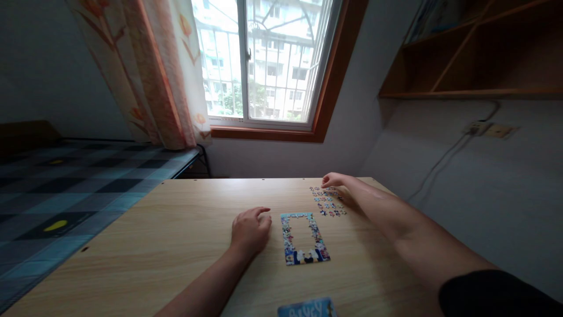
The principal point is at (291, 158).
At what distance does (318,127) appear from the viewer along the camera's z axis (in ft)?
3.891

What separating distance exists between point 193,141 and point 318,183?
0.916m

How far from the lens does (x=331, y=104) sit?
3.544ft

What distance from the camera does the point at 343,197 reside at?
53.6 cm

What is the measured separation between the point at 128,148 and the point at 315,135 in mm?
1307

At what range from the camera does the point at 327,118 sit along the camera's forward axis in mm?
1137

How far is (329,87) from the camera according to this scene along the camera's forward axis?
3.262 ft

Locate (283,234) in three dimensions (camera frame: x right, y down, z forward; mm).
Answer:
(-21, 259, 363)

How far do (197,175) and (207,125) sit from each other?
563mm

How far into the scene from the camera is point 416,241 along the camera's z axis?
0.202 metres

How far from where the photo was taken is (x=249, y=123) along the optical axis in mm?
1191

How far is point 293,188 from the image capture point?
1.834 feet

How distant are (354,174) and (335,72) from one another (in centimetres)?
110.4

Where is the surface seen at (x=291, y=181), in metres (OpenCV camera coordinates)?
(-0.001, 0.127, 0.615)

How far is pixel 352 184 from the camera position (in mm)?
403

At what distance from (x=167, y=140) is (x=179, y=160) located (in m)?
0.190

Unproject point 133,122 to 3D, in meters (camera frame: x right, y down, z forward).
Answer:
(-0.974, -0.299, 0.866)

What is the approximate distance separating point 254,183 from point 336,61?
112.5 centimetres
